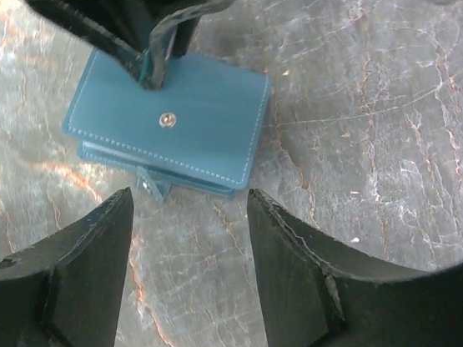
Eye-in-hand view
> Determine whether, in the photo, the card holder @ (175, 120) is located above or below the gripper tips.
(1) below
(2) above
(2) above
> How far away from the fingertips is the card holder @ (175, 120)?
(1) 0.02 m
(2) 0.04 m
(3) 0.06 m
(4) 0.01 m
(3) 0.06 m
